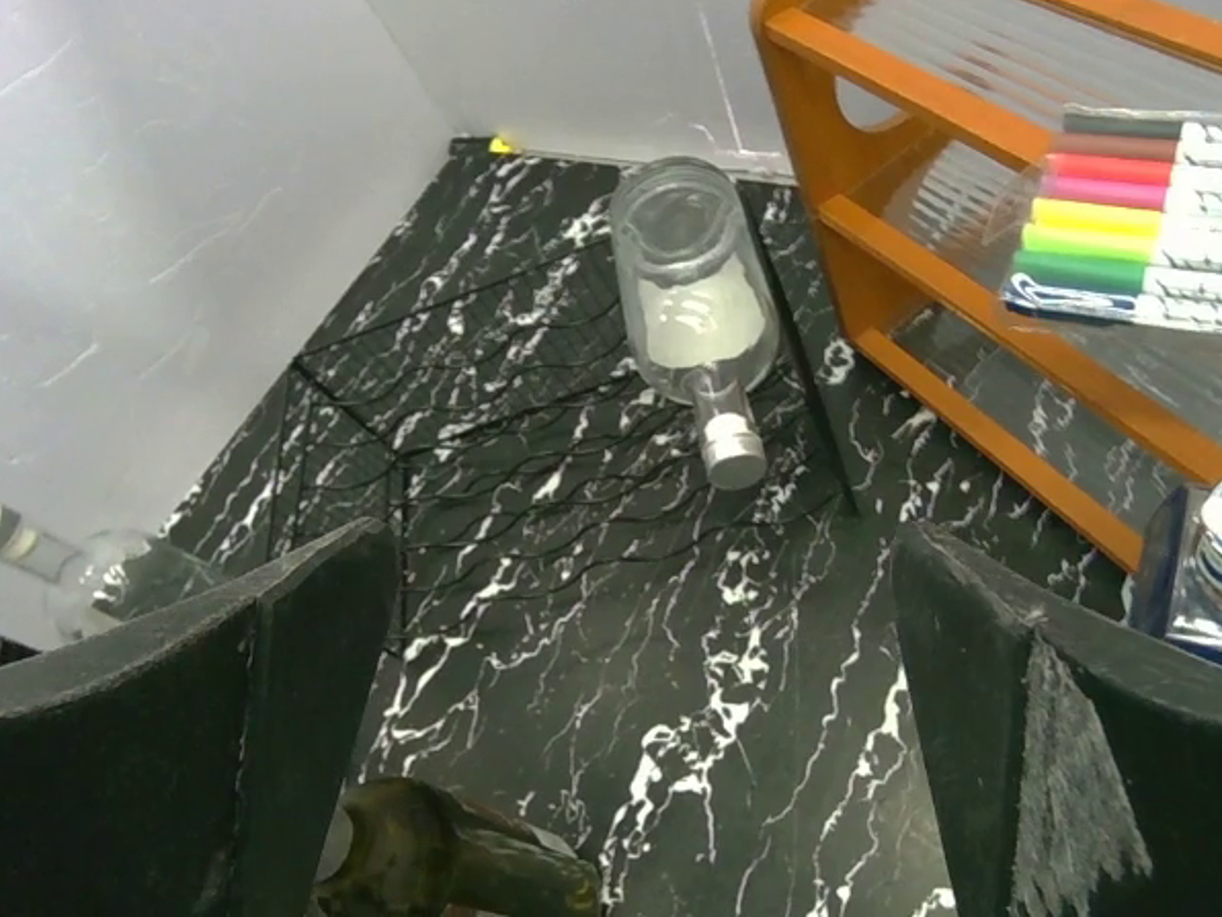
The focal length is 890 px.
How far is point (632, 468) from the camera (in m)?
0.707
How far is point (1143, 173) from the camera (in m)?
0.314
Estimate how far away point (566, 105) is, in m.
0.934
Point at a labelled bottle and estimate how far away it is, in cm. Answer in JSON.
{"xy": [698, 302], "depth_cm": 55.0}
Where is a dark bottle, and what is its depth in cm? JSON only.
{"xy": [443, 856], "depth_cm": 40.2}
